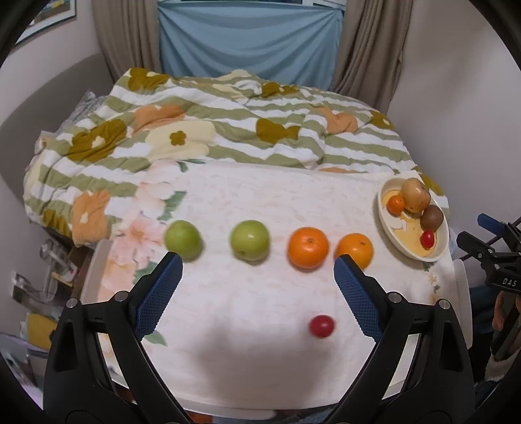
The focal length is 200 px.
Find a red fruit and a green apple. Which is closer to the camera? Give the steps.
Red fruit: at (322, 324), depth ≈ 20.0 cm
Green apple: at (250, 236), depth ≈ 24.7 cm
Compare the depths: 20.0 < 24.7
Closer: red fruit
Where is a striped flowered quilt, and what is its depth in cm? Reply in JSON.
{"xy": [93, 199], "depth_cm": 53.2}
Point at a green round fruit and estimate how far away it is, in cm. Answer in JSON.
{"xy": [183, 239], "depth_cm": 24.3}
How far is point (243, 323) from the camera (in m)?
0.219
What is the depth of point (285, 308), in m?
0.234
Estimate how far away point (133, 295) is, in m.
0.066
